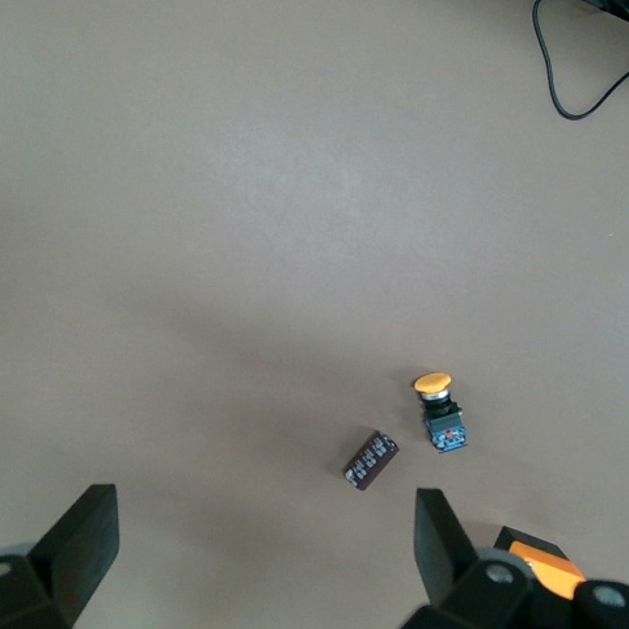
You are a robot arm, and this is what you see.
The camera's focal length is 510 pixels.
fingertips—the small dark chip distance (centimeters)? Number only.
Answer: 40.0
